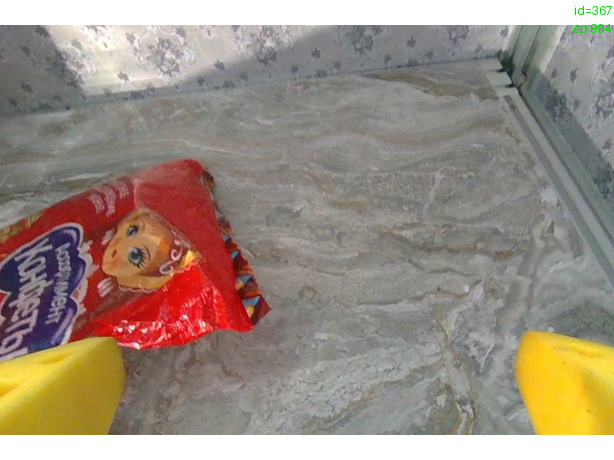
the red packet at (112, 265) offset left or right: Left: 11.8 centimeters.
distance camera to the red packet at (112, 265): 22.8 centimeters.
